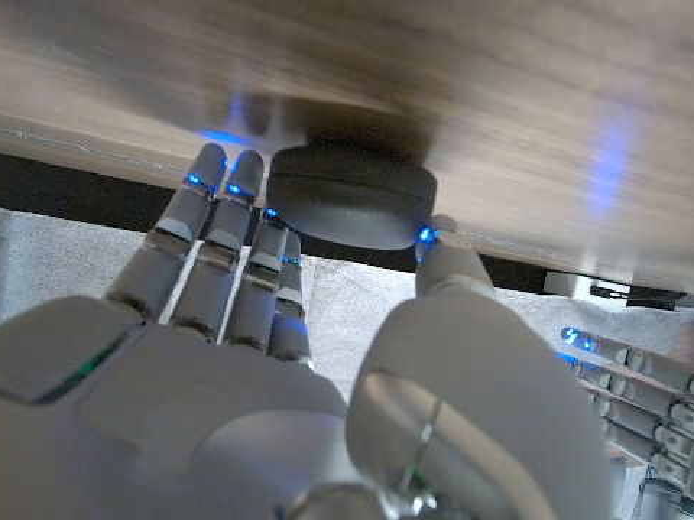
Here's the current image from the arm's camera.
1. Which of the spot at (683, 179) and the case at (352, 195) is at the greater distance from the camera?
The spot at (683, 179).
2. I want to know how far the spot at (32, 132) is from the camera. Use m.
0.218 m.
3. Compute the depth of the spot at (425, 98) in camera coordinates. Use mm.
90 mm.
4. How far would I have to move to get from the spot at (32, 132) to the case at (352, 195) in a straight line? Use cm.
27.9 cm.
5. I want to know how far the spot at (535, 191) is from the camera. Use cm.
16.5 cm.
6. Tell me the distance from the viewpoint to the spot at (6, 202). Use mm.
404 mm.
